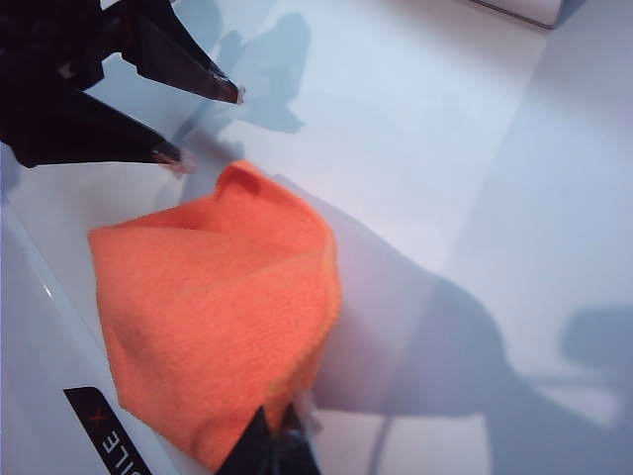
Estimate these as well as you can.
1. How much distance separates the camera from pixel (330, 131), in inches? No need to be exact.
12
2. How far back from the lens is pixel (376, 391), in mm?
258
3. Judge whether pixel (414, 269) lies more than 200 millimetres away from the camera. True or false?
true
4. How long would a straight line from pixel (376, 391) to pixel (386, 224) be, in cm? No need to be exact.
10
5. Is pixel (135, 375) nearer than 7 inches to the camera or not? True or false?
true
